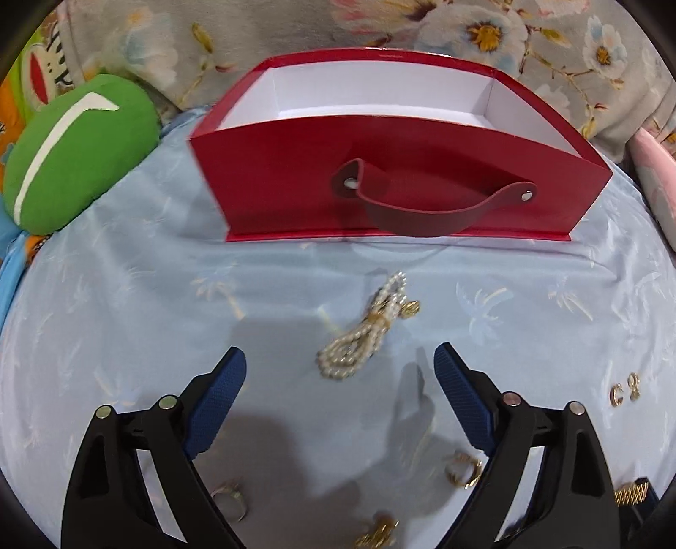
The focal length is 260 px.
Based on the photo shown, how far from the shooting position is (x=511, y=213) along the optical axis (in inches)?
6.52

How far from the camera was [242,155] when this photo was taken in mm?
131

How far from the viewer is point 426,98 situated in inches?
11.64

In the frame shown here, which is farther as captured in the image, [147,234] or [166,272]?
[147,234]

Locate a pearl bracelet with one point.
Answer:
(363,325)

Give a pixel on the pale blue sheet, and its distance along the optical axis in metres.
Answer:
(127,296), 0.157 metres

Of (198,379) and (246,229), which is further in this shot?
(246,229)

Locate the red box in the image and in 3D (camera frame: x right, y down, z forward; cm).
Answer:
[296, 186], at (-2.6, -5.4, 15.2)

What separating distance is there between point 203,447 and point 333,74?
38.5 cm

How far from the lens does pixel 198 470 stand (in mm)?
92

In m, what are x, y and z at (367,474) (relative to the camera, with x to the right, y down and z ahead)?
(0.014, 0.094, 0.096)

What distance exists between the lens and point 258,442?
0.346 feet

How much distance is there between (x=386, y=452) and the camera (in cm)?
10.2

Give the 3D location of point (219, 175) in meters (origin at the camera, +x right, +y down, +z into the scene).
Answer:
(-0.073, -0.061, 0.142)

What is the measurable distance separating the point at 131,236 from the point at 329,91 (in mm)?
304

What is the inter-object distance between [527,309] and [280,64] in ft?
1.247

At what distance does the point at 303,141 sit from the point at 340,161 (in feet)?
0.078

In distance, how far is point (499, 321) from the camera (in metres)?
0.141

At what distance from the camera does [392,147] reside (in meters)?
0.129

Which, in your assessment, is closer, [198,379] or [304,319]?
[198,379]
